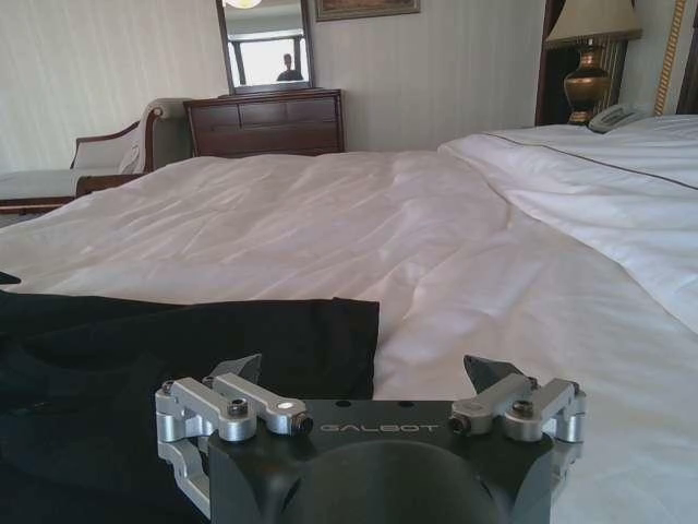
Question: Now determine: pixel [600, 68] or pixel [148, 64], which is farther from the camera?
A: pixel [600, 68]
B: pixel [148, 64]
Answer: B

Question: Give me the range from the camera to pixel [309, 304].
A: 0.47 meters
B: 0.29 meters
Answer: A

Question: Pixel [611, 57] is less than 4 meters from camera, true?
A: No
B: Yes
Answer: B

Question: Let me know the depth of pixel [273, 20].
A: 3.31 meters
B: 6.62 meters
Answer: A

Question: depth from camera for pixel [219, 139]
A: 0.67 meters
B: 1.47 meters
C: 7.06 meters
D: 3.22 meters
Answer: D

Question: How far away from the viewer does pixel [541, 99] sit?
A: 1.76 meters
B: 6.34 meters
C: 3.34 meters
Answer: C

